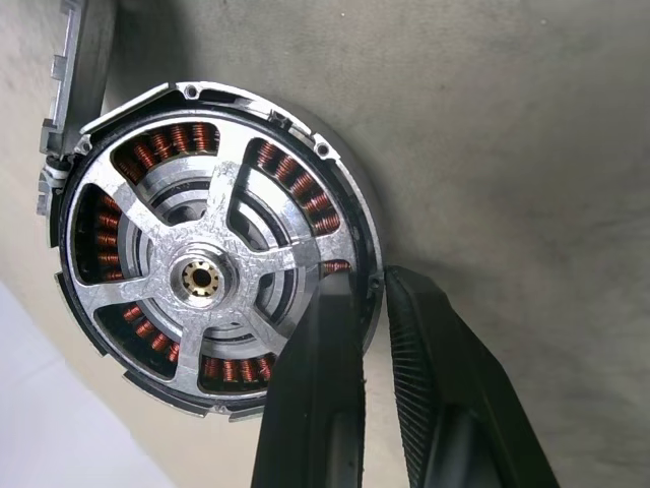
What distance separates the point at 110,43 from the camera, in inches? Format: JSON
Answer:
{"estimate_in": 4.0}
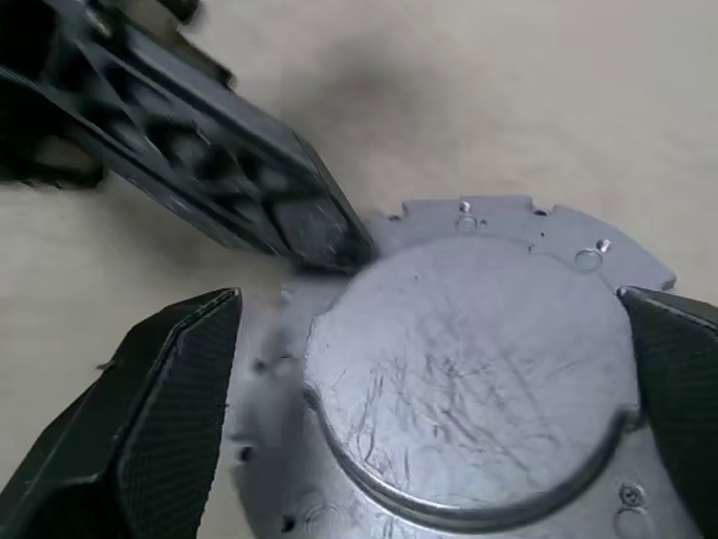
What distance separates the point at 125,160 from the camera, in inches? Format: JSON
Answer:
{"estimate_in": 4.5}
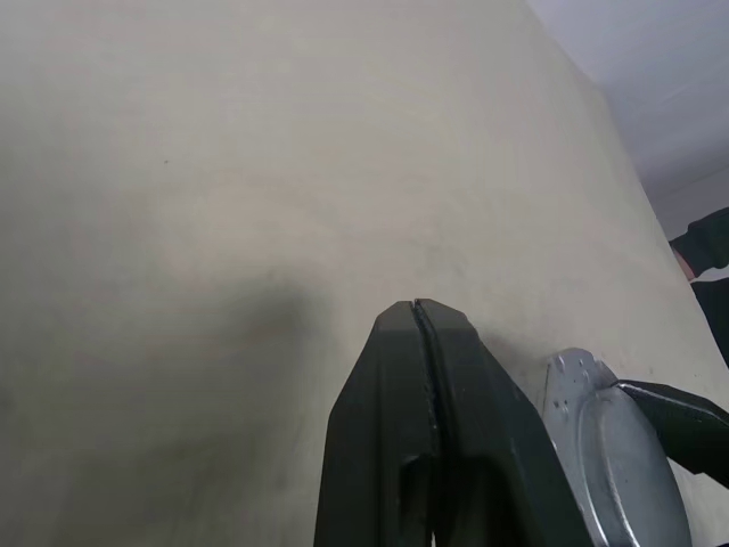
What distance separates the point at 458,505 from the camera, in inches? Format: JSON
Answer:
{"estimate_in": 2.4}
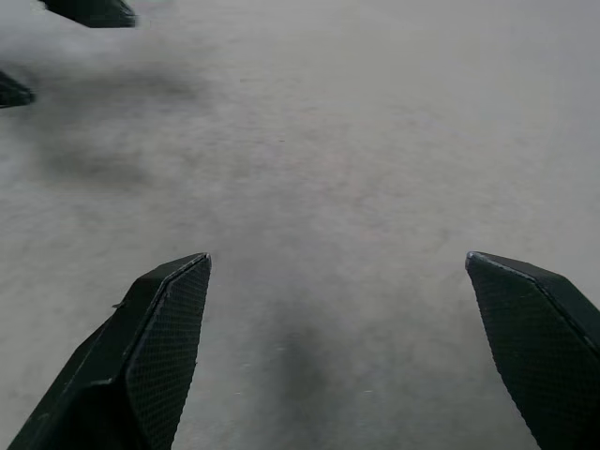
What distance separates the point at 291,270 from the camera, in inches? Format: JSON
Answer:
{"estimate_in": 6.0}
